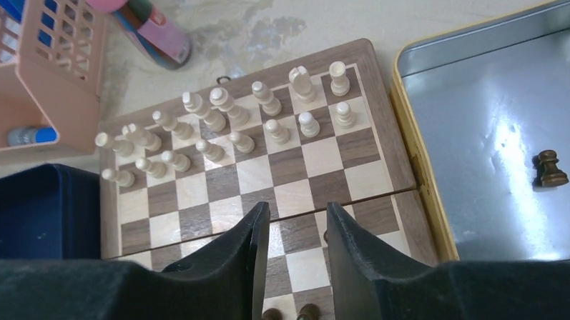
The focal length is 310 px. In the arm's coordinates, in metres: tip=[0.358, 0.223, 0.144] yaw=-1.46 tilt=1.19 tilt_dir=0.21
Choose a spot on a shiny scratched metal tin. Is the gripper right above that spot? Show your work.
Shiny scratched metal tin: at (500, 78)
Going straight down, the gripper lands at: (335, 233)
Offset right in the picture: about 0.148 m
Offset up in the picture: about 0.128 m
Picture right, in the arm's axes = (cos(yaw), sin(yaw)) = (cos(-1.46), sin(-1.46)) = (0.111, -0.994)
Picture up, in the arm's axes = (-sin(yaw), cos(yaw)) = (0.994, 0.111)
Move = offset right * picture right + offset up * picture up = 0.148 * (0.111, -0.994) + 0.128 * (0.994, 0.111) = (0.144, -0.133) m
Target = tip + move = (0.358, 0.223) + (0.144, -0.133) = (0.502, 0.090) m
Length of the move = sqrt(0.144^2 + (-0.133)^2) = 0.196 m
Lined up (within 0.02 m)? 0.196 >= 0.02, so no
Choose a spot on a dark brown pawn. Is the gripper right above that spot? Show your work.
Dark brown pawn: at (309, 312)
Going straight down, the gripper lands at: (335, 233)
Offset right in the picture: about -0.018 m
Offset up in the picture: about -0.060 m
Picture right, in the arm's axes = (cos(yaw), sin(yaw)) = (cos(-1.46), sin(-1.46)) = (0.111, -0.994)
Picture up, in the arm's axes = (-sin(yaw), cos(yaw)) = (0.994, 0.111)
Move = offset right * picture right + offset up * picture up = -0.018 * (0.111, -0.994) + (-0.060) * (0.994, 0.111) = (-0.062, 0.011) m
Target = tip + move = (0.358, 0.223) + (-0.062, 0.011) = (0.296, 0.234) m
Length of the move = sqrt((-0.062)^2 + 0.011^2) = 0.063 m
Lined up (within 0.02 m)? 0.063 >= 0.02, so no
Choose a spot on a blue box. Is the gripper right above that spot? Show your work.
Blue box: at (46, 198)
Going straight down, the gripper lands at: (335, 233)
Offset right in the picture: about -0.323 m
Offset up in the picture: about 0.046 m
Picture right, in the arm's axes = (cos(yaw), sin(yaw)) = (cos(-1.46), sin(-1.46)) = (0.111, -0.994)
Picture up, in the arm's axes = (-sin(yaw), cos(yaw)) = (0.994, 0.111)
Move = offset right * picture right + offset up * picture up = -0.323 * (0.111, -0.994) + 0.046 * (0.994, 0.111) = (0.010, 0.326) m
Target = tip + move = (0.358, 0.223) + (0.010, 0.326) = (0.368, 0.549) m
Length of the move = sqrt(0.010^2 + 0.326^2) = 0.326 m
Lined up (within 0.02 m)? 0.326 >= 0.02, so no
